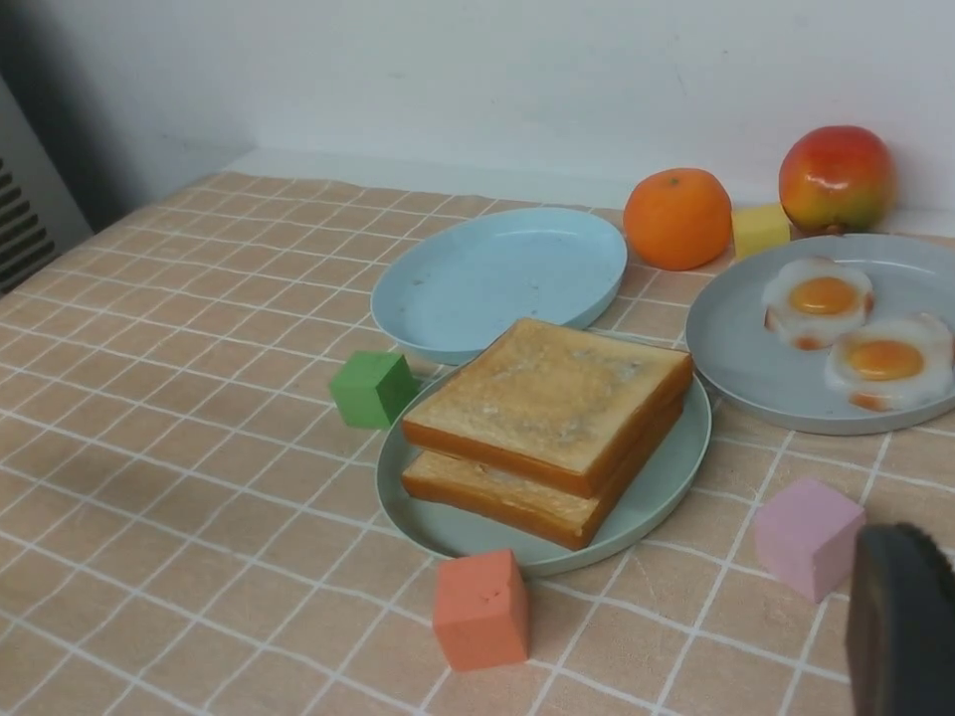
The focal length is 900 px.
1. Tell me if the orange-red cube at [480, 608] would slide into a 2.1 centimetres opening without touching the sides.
No
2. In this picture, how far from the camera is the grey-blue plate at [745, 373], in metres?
Around 0.540 metres
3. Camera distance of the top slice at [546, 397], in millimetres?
Around 488 millimetres
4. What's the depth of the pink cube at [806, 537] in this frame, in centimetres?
Around 39.3 centimetres
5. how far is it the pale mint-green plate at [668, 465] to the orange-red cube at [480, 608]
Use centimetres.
Around 13.8 centimetres
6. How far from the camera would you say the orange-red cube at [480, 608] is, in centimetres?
Around 39.7 centimetres
